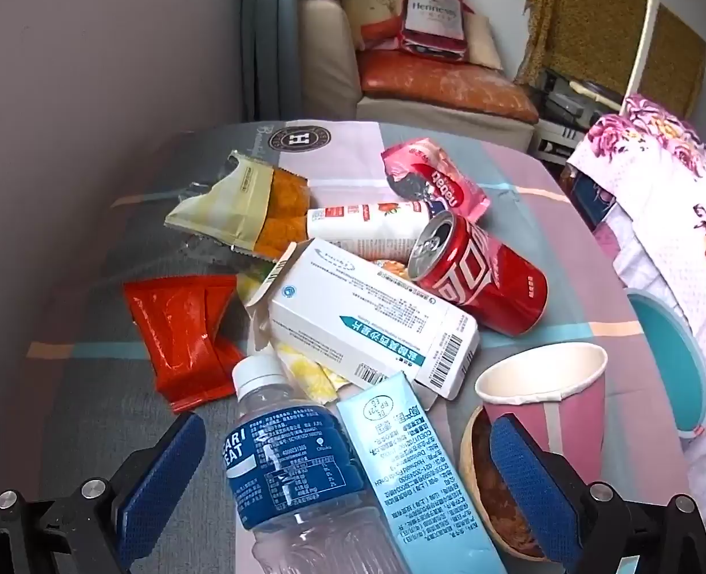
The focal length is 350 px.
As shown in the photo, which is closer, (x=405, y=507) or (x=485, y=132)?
(x=405, y=507)

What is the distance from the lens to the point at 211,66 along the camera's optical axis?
715 mm

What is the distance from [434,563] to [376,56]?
1421 millimetres

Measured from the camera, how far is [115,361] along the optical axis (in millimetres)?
216

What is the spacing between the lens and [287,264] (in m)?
0.234

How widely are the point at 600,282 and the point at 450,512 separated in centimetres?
30.4

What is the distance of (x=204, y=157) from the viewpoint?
1.336 feet

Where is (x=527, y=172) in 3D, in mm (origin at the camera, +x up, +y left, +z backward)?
(167, -246, -440)

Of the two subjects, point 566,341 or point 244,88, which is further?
point 244,88

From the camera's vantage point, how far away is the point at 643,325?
415mm

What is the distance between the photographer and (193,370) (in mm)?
190

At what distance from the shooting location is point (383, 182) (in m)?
0.379

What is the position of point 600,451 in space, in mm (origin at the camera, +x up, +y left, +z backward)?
(-81, -129, -134)

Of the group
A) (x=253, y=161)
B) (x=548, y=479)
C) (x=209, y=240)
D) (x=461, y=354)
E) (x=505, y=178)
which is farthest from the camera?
(x=505, y=178)

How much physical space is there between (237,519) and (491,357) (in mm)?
202

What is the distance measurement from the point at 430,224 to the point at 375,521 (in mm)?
195

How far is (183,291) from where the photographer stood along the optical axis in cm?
22.5

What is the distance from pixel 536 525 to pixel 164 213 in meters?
0.385

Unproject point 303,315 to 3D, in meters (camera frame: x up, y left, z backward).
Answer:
(-0.017, 0.030, -0.216)

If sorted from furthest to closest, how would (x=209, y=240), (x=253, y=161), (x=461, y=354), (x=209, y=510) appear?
(x=253, y=161)
(x=209, y=240)
(x=461, y=354)
(x=209, y=510)

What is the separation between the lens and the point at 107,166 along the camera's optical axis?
1.287ft

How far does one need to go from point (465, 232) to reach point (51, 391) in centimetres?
32.6

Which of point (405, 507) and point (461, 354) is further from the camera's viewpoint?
point (461, 354)
